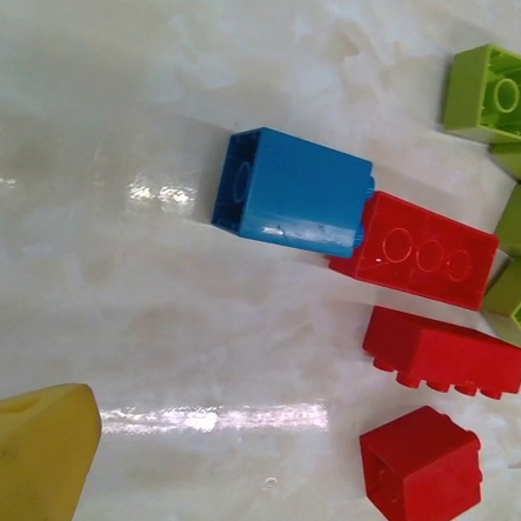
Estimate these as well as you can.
- the blue brick seen at (294, 192) width, estimated: 3.1 centimetres
- longest extent of the blue brick seen at (294, 192): 4.9 centimetres
- camera proximity the blue brick seen at (294, 192) vs the red brick seen at (421, 251): The blue brick
